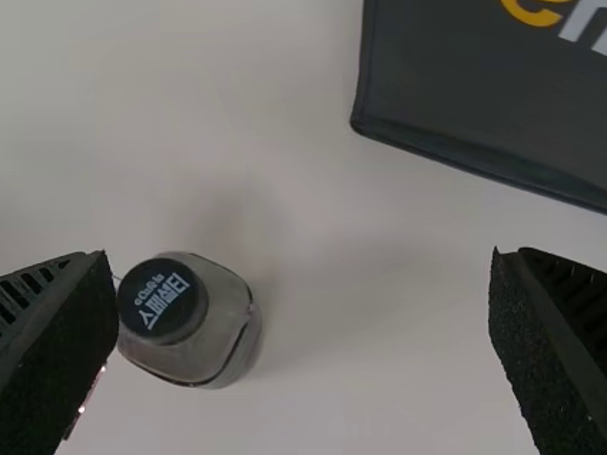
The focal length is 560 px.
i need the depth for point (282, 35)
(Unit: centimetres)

approximately 50 cm

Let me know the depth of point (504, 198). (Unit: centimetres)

approximately 44 cm

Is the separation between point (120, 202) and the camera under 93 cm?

yep

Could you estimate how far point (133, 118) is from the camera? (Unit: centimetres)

approximately 48 cm

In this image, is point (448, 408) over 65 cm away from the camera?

nope

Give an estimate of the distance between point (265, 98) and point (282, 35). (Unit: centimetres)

approximately 7 cm

